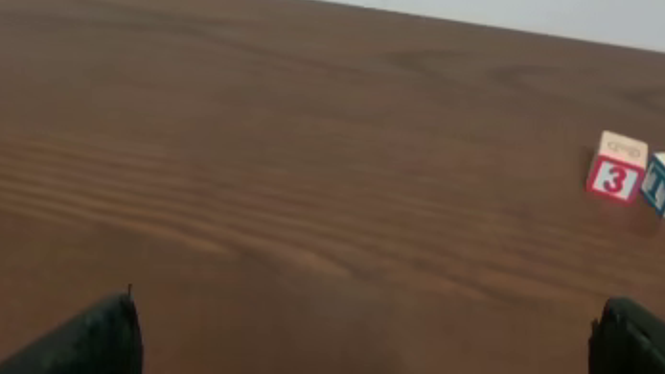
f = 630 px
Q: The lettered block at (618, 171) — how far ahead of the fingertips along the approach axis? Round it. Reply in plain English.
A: Only counting the approach direction, the lettered block at (618, 171) is forward of the fingertip plane by 26 cm.
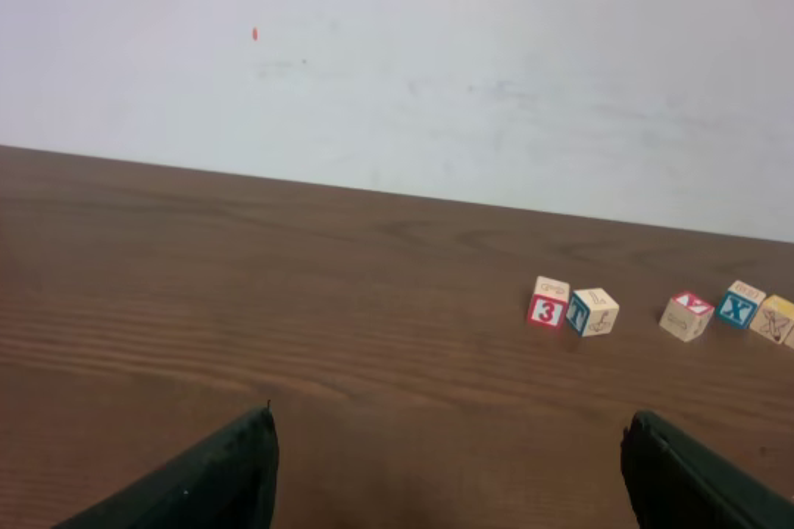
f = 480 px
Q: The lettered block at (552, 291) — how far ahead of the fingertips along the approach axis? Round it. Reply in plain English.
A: Only counting the approach direction, the lettered block at (552, 291) is forward of the fingertip plane by 29 cm.
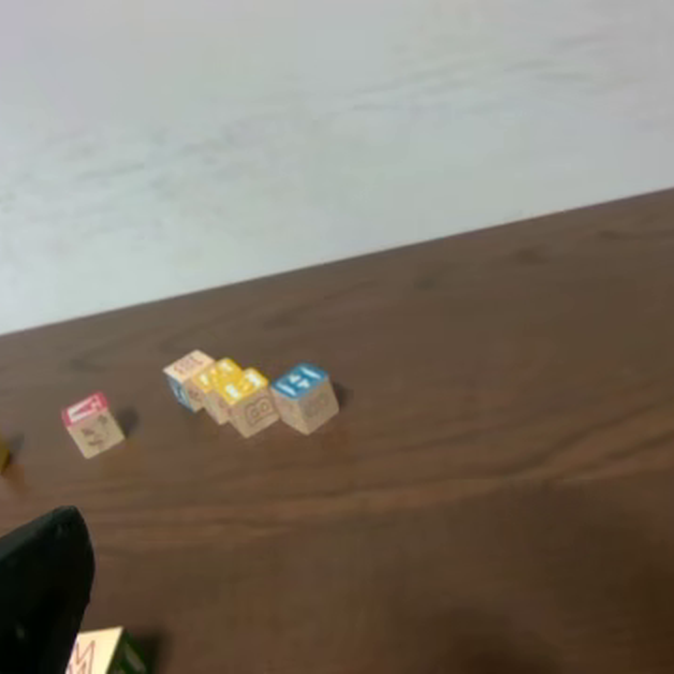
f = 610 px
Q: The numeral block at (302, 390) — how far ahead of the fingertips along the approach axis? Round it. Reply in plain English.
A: Only counting the approach direction, the numeral block at (302, 390) is forward of the fingertip plane by 26 cm.
